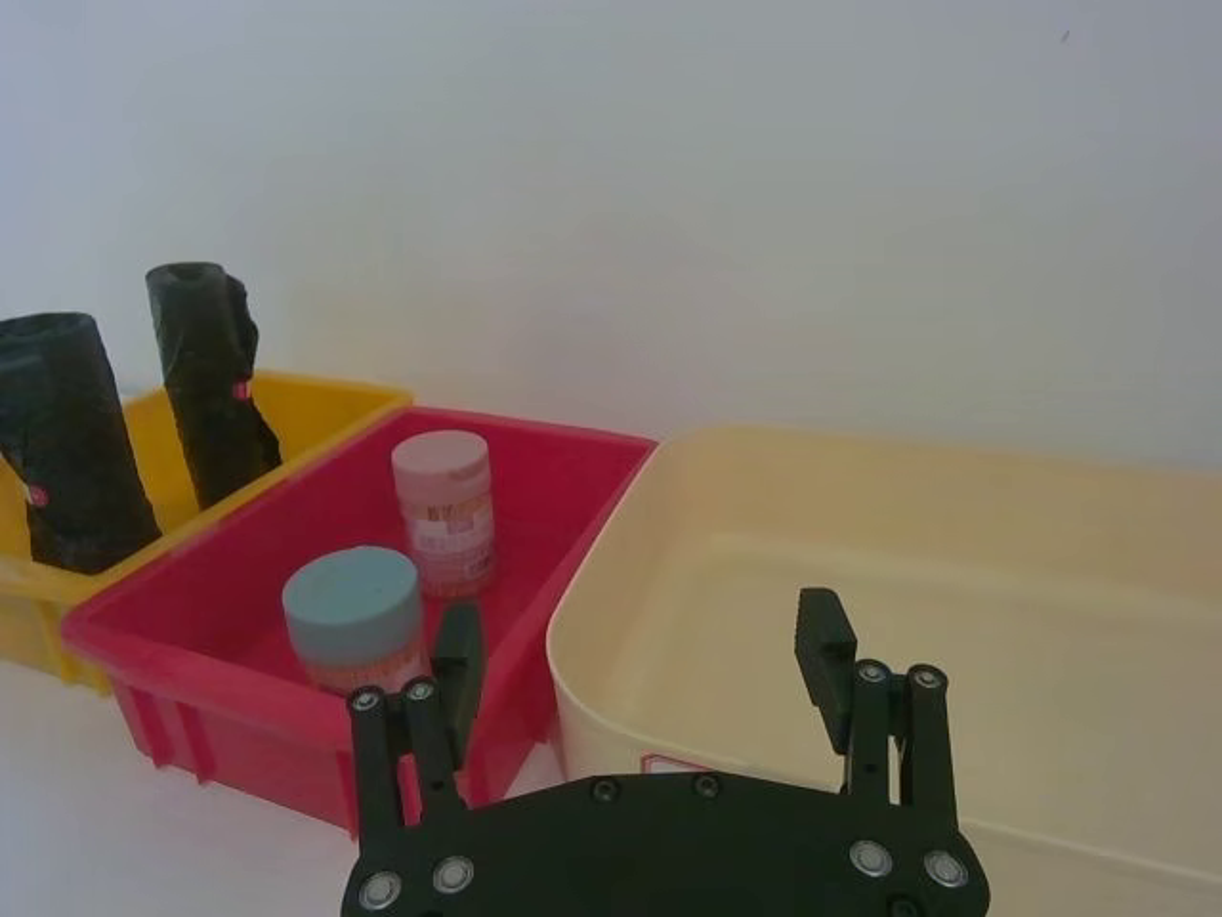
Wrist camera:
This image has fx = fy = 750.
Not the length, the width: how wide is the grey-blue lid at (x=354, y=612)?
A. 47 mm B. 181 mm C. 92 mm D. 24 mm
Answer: A
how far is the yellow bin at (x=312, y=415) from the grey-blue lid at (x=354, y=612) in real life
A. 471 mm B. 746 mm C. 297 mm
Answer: C
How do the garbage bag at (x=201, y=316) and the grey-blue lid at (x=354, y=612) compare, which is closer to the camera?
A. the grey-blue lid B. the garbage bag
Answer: A
